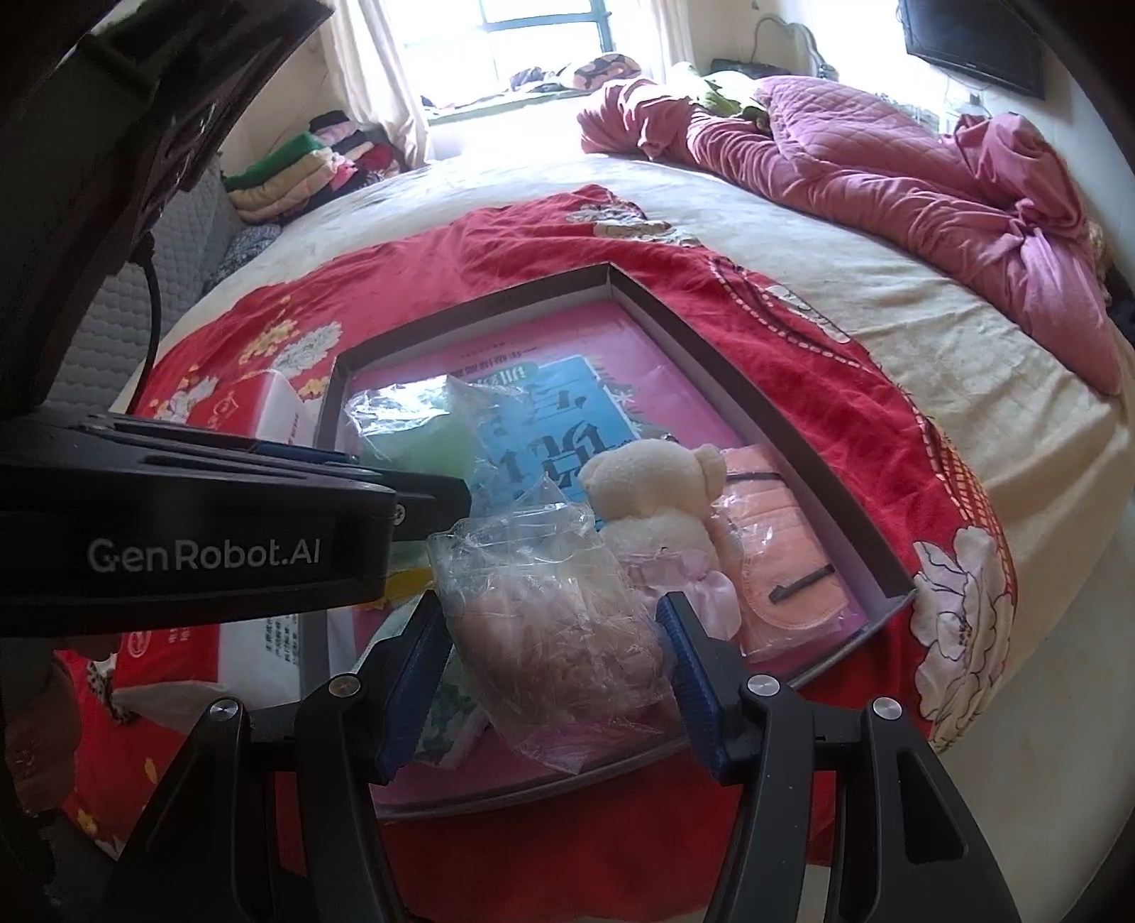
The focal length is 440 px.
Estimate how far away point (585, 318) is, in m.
0.310
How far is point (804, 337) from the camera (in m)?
0.248
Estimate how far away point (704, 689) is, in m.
0.074
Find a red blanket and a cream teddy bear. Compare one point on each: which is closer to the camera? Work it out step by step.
Red blanket: at (632, 847), depth ≈ 11.4 cm
Cream teddy bear: at (656, 491), depth ≈ 15.7 cm
Compare the depths: 11.4 < 15.7
Closer to the camera: red blanket
